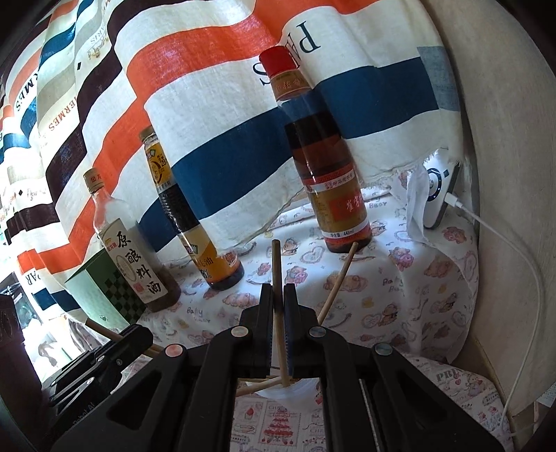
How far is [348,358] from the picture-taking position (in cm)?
6.2

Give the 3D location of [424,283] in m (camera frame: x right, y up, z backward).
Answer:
(0.172, -0.058, -0.203)

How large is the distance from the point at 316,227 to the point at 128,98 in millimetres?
346

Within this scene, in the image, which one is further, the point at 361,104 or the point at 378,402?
the point at 361,104

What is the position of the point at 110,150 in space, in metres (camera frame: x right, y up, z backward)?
(-0.258, 0.130, -0.234)

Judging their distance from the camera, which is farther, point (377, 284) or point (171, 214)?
point (171, 214)

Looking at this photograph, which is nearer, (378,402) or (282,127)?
(378,402)

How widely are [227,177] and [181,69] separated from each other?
0.127m

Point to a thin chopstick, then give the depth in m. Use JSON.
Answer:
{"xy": [277, 267], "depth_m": 0.138}

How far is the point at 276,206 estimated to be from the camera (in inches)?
9.25

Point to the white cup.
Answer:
[292,389]

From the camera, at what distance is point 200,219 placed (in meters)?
0.216

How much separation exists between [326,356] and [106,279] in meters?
0.362

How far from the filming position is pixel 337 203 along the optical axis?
8.76 inches

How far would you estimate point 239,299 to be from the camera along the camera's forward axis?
25.4cm

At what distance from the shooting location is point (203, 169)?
18.7cm

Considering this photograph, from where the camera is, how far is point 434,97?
14.3 cm

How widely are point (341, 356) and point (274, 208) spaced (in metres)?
0.185

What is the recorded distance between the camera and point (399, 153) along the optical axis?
177 mm
